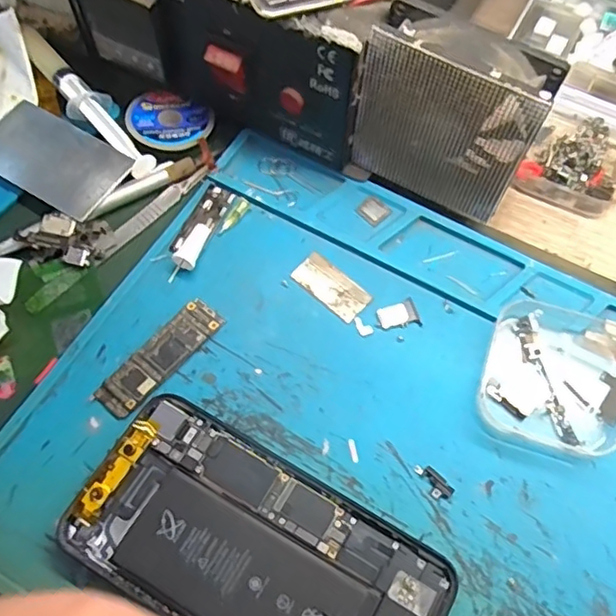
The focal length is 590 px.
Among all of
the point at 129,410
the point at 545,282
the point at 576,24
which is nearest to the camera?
the point at 129,410

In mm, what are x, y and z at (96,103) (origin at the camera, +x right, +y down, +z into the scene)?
(-113, -109, 324)

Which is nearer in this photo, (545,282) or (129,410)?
(129,410)

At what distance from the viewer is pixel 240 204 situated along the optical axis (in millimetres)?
309

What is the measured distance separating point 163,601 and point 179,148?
8.61 inches

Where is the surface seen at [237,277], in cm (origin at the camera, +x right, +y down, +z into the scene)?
(-3.4, -1.5, 29.0)

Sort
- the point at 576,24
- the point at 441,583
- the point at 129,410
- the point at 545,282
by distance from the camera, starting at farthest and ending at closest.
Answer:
the point at 576,24, the point at 545,282, the point at 129,410, the point at 441,583

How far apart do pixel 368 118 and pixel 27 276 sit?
18.1 cm

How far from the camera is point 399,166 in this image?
0.30 m

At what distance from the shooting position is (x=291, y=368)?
0.27 metres

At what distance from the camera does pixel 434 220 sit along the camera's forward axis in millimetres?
305

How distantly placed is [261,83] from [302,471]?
0.18 m

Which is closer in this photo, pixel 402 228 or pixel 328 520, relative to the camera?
pixel 328 520

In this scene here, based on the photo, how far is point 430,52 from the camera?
241 mm

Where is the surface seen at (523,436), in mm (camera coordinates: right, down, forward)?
(96, 57, 257)

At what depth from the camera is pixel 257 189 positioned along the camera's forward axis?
314 millimetres

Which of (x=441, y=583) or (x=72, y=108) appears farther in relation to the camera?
(x=72, y=108)

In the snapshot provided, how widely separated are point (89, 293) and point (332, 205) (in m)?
0.13

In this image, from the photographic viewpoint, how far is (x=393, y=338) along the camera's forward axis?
0.28m

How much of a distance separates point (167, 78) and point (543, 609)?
301 millimetres

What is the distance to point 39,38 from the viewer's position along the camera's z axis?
0.34 metres

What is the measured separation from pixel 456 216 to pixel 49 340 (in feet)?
0.69

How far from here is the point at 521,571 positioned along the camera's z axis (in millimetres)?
233
